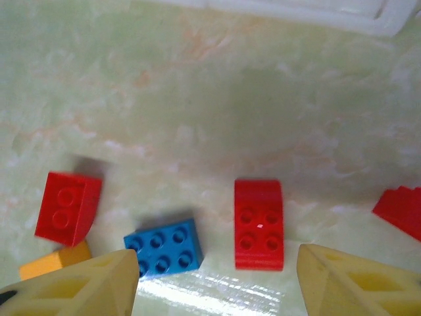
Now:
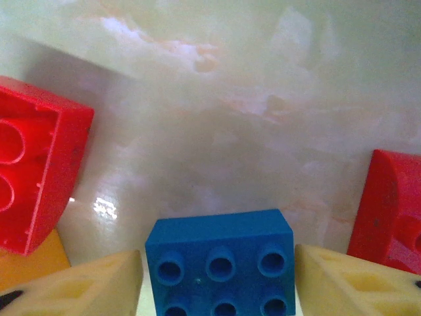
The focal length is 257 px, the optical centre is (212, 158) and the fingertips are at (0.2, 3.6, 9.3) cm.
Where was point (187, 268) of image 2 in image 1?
[141, 246]
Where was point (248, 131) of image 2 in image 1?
[171, 180]
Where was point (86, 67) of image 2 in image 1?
[99, 162]
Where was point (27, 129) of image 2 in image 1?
[74, 191]
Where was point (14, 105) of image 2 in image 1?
[69, 182]
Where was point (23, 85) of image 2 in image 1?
[72, 174]
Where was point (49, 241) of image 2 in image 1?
[82, 246]
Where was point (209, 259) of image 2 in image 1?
[149, 239]
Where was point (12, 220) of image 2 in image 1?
[67, 232]
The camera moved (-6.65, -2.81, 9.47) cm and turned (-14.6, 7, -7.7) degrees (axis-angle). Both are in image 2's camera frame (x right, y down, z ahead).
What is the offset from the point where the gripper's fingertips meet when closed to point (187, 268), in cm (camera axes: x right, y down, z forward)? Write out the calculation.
In image 1: (141, 246)
Lens distortion: small
Without the rotation = (141, 246) rotated by (14.6, -7, 7.7) degrees = (103, 168)
Shift in y = 168 - 268 = -100 px
Pixels from centre = 168 - 158 = 10 px
Depth = (focal length × move down - pixels from centre × move ahead) / shift = (257 × (-2.81) - 10 × 9.47) / (-100) = (-722.17 - 94.7) / (-100) = -816.87 / (-100) = 8.2 cm
Right of the camera = (x - centre x) × depth / focal length = (187 - 212) × 8.2 / 257 = -0.8 cm
Down from the camera = (y - centre y) × depth / focal length = (268 - 158) × 8.2 / 257 = 3.5 cm
From the fingertips = (right, down, depth) - fingertips = (-0.8, 3.5, 8.2) - (0.2, 3.6, 9.3) = (-1.0, -0.1, -1.1) cm
Between the fingers? yes
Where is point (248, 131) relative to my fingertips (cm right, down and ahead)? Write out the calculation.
In image 1: (171, 180)
Lens distortion: small
Without the rotation = (171, 180) rotated by (14.6, -7, 7.7) degrees = (139, 106)
Shift in x = 139 - 248 = -109 px
Pixels from centre = 139 - 212 = -73 px
Depth = (focal length × move right - pixels from centre × move ahead) / shift = (257 × (-6.65) - (-73) × 9.47) / (-109) = (-1709.05 - (-691.31)) / (-109) = -1017.74 / (-109) = 9.3 cm
Right of the camera = (x - centre x) × depth / focal length = (248 - 212) × 9.3 / 257 = 1.3 cm
Down from the camera = (y - centre y) × depth / focal length = (131 - 158) × 9.3 / 257 = -1.0 cm
From the fingertips = (right, down, depth) - fingertips = (1.3, -1.0, 9.3) - (0.2, 3.6, 9.3) = (1.1, -4.6, 0.0) cm
Between the fingers? no
